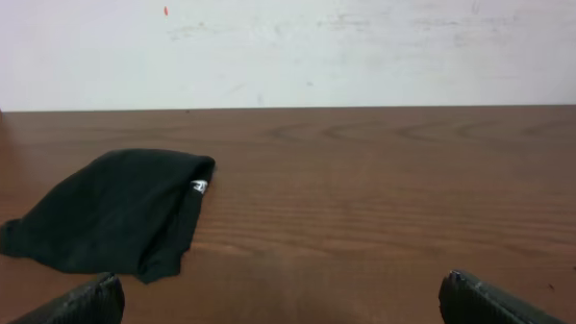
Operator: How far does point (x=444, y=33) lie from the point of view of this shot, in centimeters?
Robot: Roughly 53.1 centimeters from the viewpoint.
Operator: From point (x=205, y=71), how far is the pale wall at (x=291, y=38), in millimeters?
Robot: About 153 millimeters.
